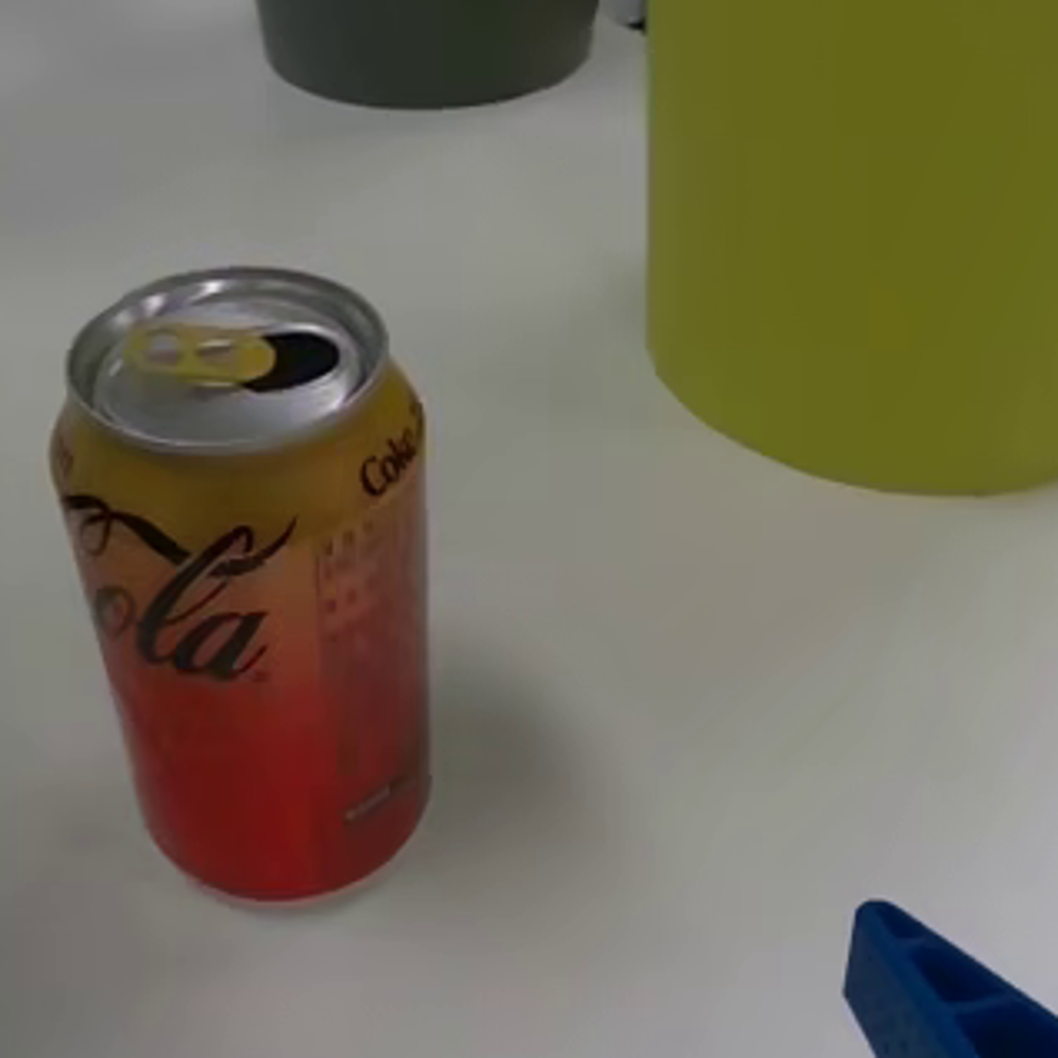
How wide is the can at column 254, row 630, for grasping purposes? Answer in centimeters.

Approx. 6.4 centimetres.

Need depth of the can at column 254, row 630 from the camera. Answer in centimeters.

Approx. 22.5 centimetres.

